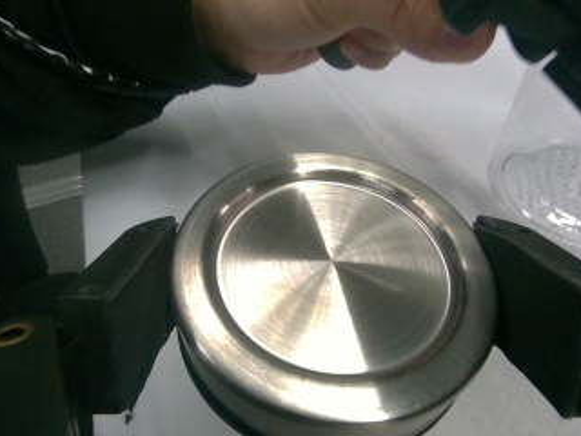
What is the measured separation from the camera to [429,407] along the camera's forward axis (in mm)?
65

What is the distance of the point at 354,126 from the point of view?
0.292 m

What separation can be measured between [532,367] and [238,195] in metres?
0.069

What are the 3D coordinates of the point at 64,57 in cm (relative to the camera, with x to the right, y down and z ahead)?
(-10.6, -7.5, 18.2)

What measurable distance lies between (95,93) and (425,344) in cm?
19.6

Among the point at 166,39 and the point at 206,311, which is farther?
the point at 166,39

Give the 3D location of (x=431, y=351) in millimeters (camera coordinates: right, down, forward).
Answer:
(25, 24, 71)

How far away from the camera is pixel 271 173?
0.094 meters

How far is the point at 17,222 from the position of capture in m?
0.419

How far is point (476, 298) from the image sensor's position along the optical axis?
7.9 cm

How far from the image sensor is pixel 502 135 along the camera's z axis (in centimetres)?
26.9

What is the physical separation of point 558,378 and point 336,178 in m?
0.058

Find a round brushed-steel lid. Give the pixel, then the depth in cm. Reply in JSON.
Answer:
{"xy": [333, 291], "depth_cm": 7.8}

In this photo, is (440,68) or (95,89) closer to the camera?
(95,89)

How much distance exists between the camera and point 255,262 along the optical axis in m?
0.081

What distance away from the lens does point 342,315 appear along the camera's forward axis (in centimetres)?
7.5

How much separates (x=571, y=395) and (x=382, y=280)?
3.6 centimetres

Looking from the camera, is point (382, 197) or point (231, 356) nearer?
point (231, 356)
